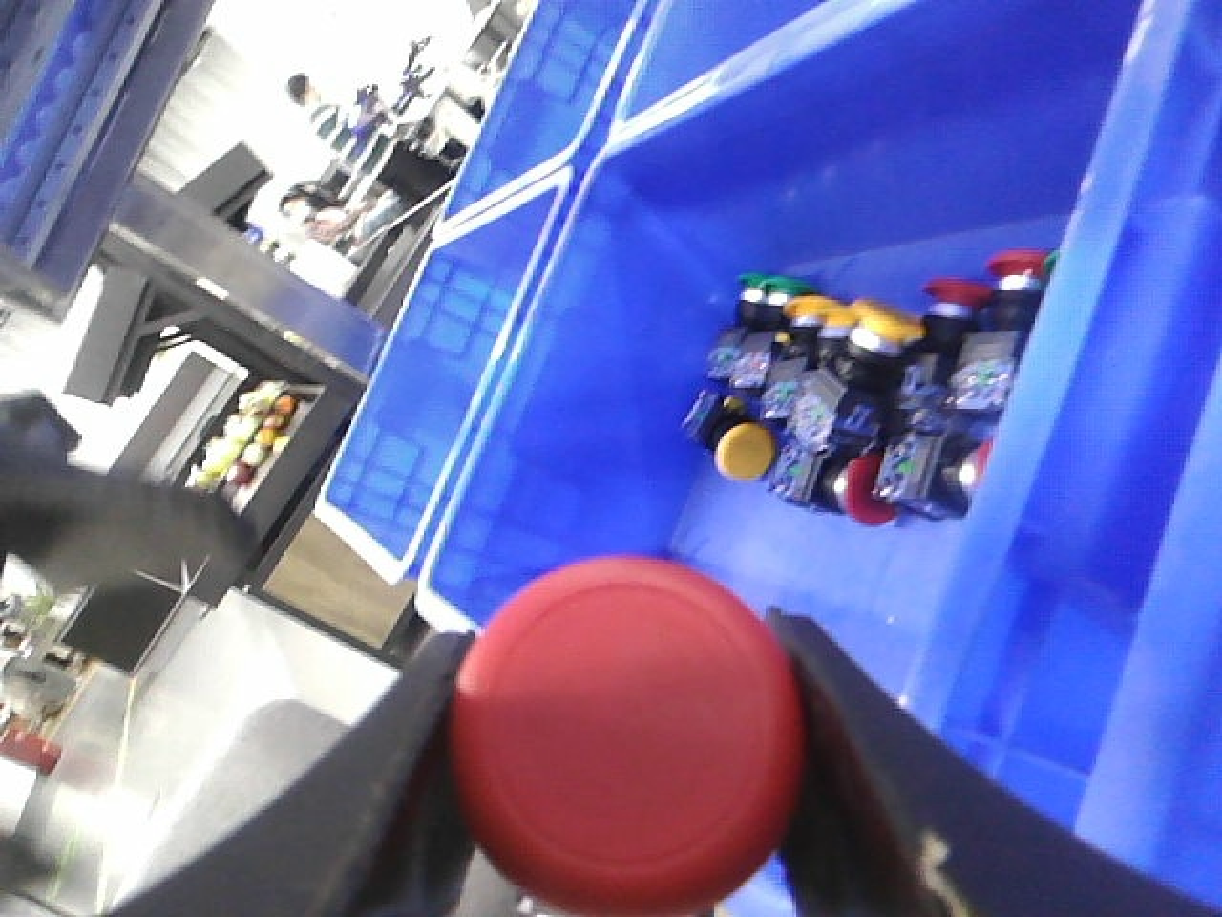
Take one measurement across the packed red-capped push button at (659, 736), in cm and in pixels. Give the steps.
True size ~ 3.5 cm
Opposite edges: (451, 736), (802, 736)
Apparent size = 802 - 451 = 351 px
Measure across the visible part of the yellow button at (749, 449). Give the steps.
True size ~ 3.9 cm
Opposite edges: (725, 474), (768, 431)
Apparent size = sqrt((768 - 725)**2 + (474 - 431)**2) = 61 px
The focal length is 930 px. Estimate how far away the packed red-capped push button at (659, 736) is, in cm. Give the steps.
Depth = focal length * true size / apparent size = 930 * 3.5 / 351 = 9.3 cm
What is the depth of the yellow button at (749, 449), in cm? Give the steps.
Depth = focal length * true size / apparent size = 930 * 3.9 / 61 = 59.5 cm
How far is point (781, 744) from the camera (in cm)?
9.0
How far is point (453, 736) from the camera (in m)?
0.094
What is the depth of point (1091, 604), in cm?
24.3
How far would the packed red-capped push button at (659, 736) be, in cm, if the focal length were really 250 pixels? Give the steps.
Depth = focal length * true size / apparent size = 250 * 3.5 / 351 = 2.5 cm
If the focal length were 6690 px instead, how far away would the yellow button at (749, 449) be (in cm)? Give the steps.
Depth = focal length * true size / apparent size = 6690 * 3.9 / 61 = 427.7 cm
